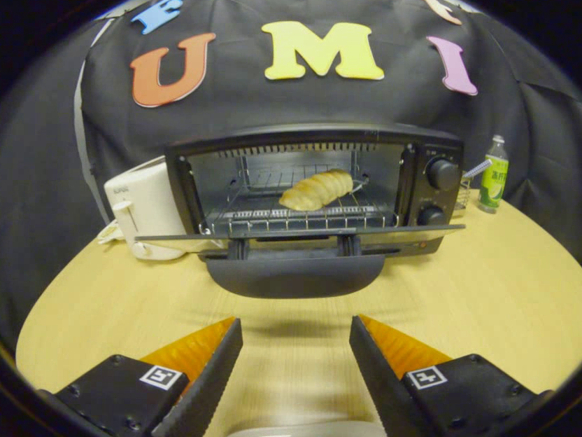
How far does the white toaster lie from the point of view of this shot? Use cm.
The camera is 27.3 centimeters from the white toaster.
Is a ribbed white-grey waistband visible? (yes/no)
no
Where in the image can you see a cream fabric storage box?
I can't answer that: there isn't a cream fabric storage box in the photo.
